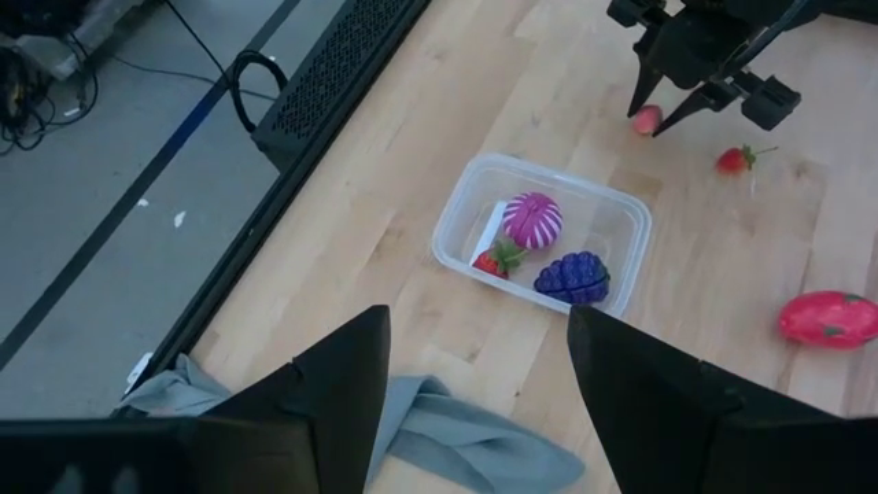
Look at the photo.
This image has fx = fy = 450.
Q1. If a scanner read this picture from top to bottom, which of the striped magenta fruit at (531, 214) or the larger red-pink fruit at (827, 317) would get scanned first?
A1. the striped magenta fruit

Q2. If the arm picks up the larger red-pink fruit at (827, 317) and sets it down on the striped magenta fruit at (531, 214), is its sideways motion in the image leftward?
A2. yes

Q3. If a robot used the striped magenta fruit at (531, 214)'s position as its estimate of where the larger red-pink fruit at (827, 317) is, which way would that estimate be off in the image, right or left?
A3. left

